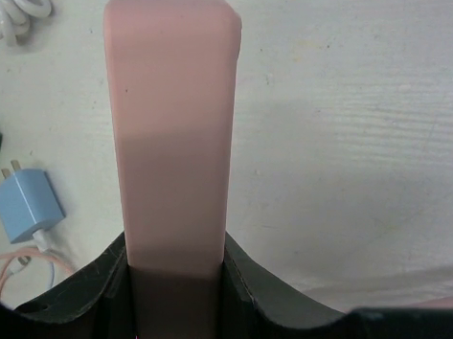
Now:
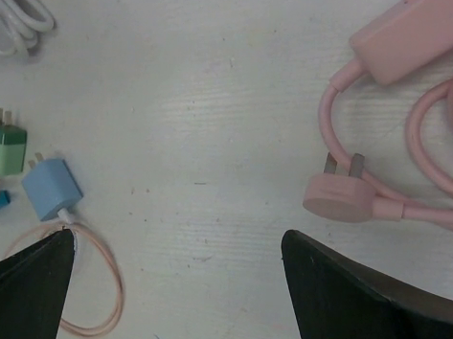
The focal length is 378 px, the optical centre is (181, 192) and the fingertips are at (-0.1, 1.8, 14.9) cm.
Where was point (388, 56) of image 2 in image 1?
out of view
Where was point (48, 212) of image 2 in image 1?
[21, 232]
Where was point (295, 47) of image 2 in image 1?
[352, 68]
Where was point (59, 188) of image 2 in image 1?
[38, 205]
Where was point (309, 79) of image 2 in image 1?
[366, 109]
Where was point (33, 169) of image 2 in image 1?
[7, 179]
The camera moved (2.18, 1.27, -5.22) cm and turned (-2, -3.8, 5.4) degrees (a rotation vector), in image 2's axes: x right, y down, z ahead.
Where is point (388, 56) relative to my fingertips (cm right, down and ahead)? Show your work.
Match in image 1: out of view, so can't triangulate
Estimated depth: about 17.4 cm
Right of the camera: about 9.7 cm
Down from the camera: about -6.4 cm
Offset = (right, down, depth) - fingertips = (9.7, -6.4, 17.4) - (-0.1, 1.8, 14.9) = (9.8, -8.2, 2.5) cm
Is that point where the fingertips would close? no
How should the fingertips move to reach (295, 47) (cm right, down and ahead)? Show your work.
Match in image 1: (352, 68)
Lens distortion: small
With the camera's turn undone = (352, 68) rotated by (2, 3.8, -5.4) degrees = (372, 31)
Disparity in x = 372 - 295 = 77 px
Pixels from centre = 372 - 181 = 191 px
Depth = (focal length * move right - pixels from centre * move ahead) / disparity = (378 * 2.18 - 191 * (-5.22)) / 77 = (824.04 - (-997.02)) / 77 = 1821.06 / 77 = 23.7 cm
Right of the camera: about 7.2 cm
Down from the camera: about -9.2 cm
Offset = (right, down, depth) - fingertips = (7.2, -9.2, 23.7) - (-0.1, 1.8, 14.9) = (7.3, -11.0, 8.8) cm
Is that point where the fingertips would close? no
